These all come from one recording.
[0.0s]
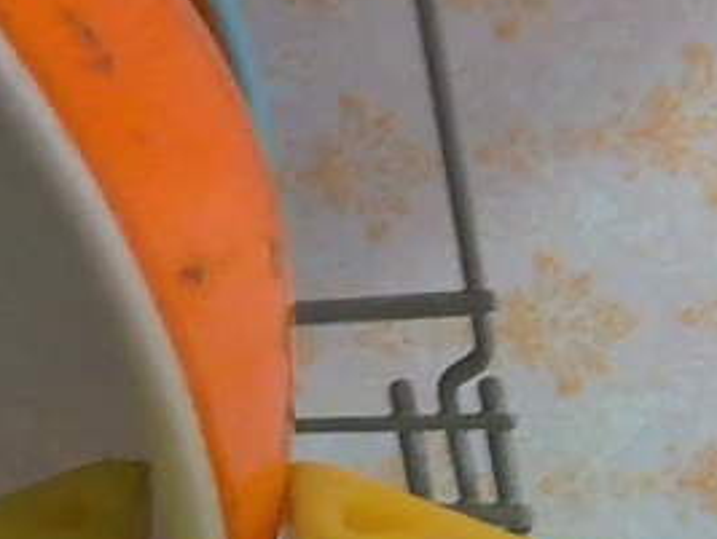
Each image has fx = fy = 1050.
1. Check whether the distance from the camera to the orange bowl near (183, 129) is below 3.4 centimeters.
nope
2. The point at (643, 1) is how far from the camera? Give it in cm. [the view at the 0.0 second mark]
approx. 37.1 centimeters
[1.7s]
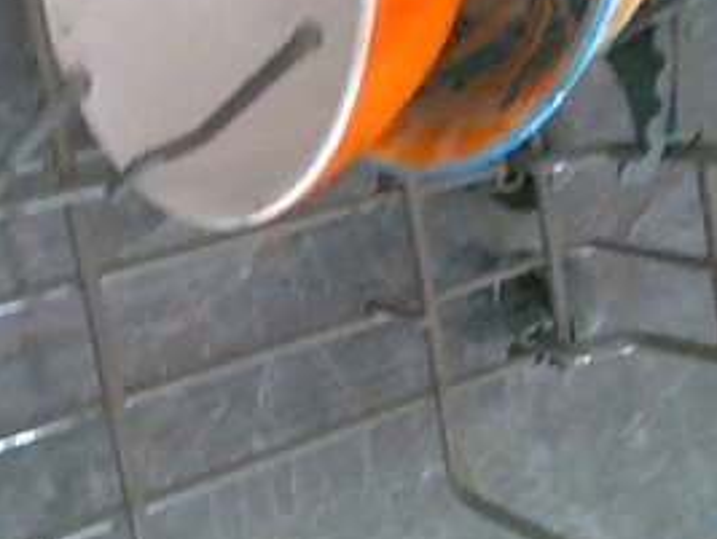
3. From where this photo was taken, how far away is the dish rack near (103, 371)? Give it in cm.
approx. 24.2 centimeters
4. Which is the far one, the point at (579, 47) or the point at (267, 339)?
the point at (267, 339)
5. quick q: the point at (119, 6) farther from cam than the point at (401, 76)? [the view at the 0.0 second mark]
nope
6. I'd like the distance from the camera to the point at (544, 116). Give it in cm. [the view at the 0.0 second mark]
approx. 39.3 centimeters
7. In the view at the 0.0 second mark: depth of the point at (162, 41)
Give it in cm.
approx. 7.8 centimeters
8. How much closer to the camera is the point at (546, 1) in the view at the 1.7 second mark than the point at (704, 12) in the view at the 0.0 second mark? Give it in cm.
14.1 centimeters
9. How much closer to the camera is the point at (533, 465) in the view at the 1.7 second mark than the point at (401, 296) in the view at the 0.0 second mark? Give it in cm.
7.5 centimeters
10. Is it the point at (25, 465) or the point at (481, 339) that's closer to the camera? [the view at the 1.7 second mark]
the point at (25, 465)
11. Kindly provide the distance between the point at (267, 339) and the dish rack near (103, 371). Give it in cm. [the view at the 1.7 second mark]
approx. 6.5 centimeters
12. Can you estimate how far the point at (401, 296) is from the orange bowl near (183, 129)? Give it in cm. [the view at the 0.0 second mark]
approx. 35.7 centimeters
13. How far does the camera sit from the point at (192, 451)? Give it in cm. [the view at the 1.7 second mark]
approx. 28.9 centimeters
